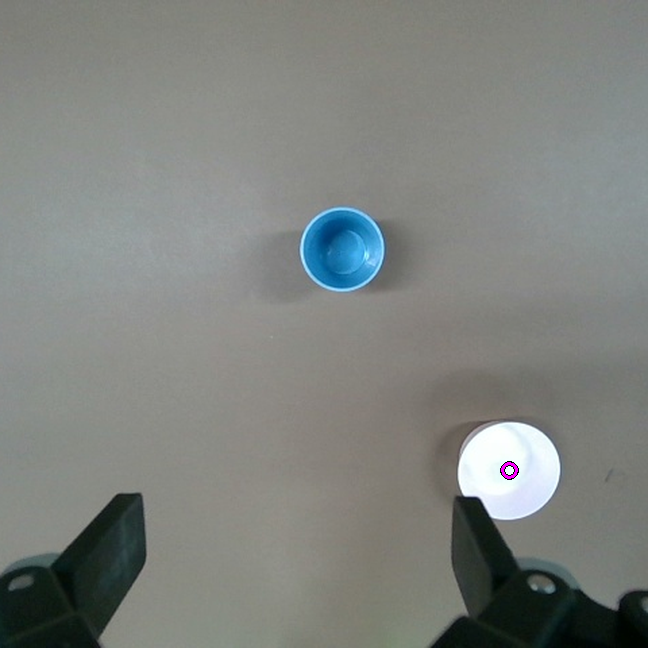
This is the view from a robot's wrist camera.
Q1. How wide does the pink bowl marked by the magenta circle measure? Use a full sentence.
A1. The true width of the pink bowl marked by the magenta circle is 118 mm.

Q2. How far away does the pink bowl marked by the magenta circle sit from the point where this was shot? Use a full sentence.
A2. The pink bowl marked by the magenta circle appears at a camera distance of 639 mm.

